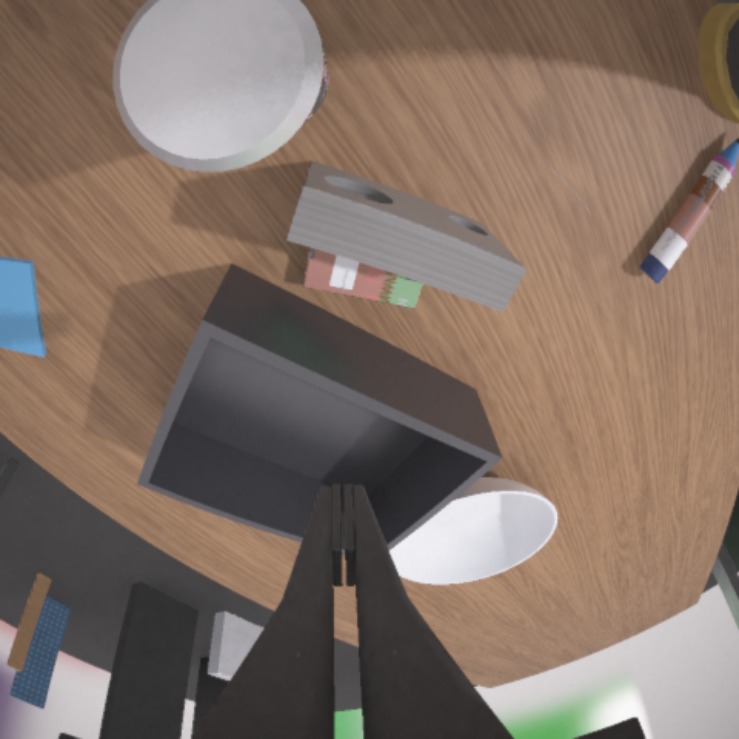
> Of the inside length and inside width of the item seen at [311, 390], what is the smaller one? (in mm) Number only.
131
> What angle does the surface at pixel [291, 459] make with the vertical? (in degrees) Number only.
89
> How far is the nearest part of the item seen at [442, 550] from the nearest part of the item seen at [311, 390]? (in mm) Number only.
11
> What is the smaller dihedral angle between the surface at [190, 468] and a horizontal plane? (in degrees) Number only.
90
